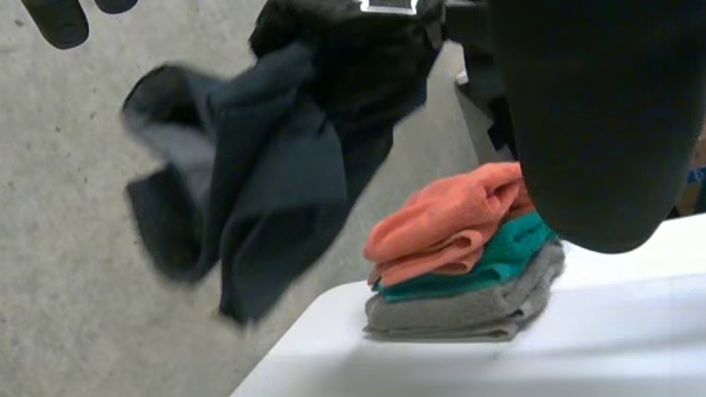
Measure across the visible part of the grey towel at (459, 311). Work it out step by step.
Real size ≈ 21.5 cm
Edge pixels: (380, 336), (551, 284)
Size in the image = √((551 − 380)² + (336 − 284)²) = 179 px
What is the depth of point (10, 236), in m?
0.625
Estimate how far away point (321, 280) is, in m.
0.988
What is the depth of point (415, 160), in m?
1.378
